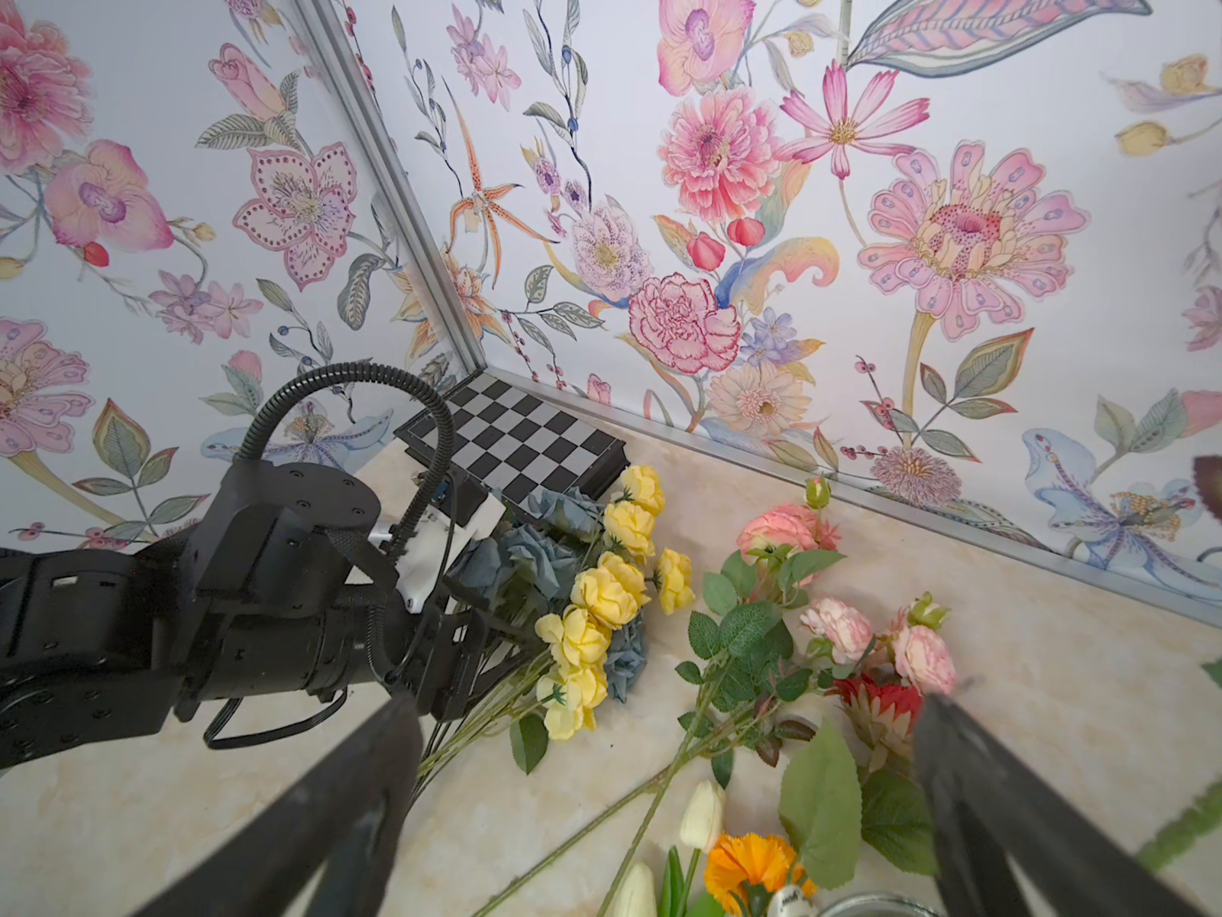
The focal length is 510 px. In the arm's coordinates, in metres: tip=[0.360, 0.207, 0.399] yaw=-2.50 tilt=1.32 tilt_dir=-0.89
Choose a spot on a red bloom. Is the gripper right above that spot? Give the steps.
Red bloom: pixel (879, 704)
Spot straight below the gripper: below the picture
Offset right in the picture ≈ 0.121 m
Offset up in the picture ≈ 0.135 m
Picture right, in the arm's axes = (cos(yaw), sin(yaw)) = (cos(-2.50), sin(-2.50)) = (-0.801, -0.598)
Picture up, in the arm's axes = (-sin(yaw), cos(yaw)) = (0.598, -0.801)
Move = offset right · picture right + offset up · picture up = 0.121 · (-0.801, -0.598) + 0.135 · (0.598, -0.801) = (-0.016, -0.180) m
New position = tip + move = (0.360, 0.207) + (-0.016, -0.180) = (0.344, 0.027) m
Length of the move = √((-0.016)² + (-0.180)²) = 0.181 m
Lined up (within 0.02 m)? 0.181 ≥ 0.02, so no
